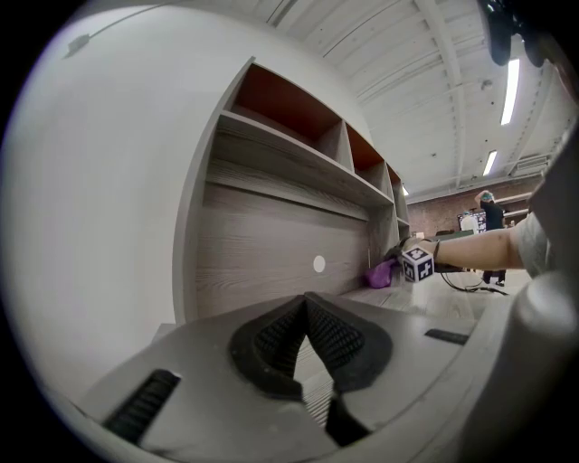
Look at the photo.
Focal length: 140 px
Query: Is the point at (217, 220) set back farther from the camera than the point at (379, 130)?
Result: no
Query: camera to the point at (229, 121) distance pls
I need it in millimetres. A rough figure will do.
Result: 157 mm
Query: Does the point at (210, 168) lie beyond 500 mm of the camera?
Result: no
